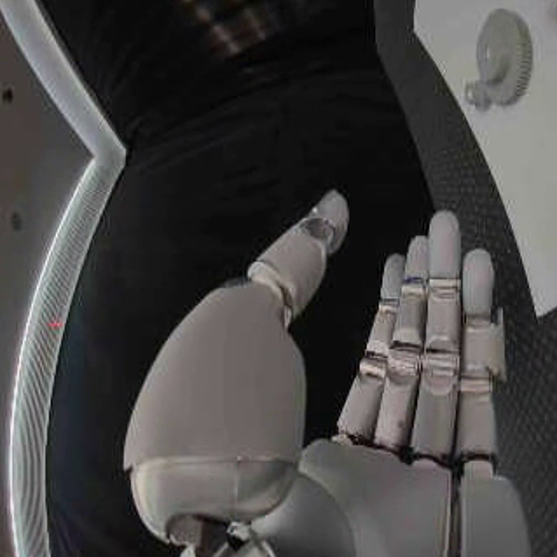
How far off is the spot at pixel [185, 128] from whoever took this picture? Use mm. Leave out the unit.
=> 1445
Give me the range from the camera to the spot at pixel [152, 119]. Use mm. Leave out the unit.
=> 1660
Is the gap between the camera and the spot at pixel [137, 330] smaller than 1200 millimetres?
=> Yes
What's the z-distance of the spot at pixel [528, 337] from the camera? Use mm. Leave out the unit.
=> 116
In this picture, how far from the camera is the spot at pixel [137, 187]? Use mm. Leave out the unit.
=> 1392
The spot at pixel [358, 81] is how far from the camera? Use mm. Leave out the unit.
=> 1063
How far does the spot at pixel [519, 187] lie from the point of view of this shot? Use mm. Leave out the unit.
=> 112
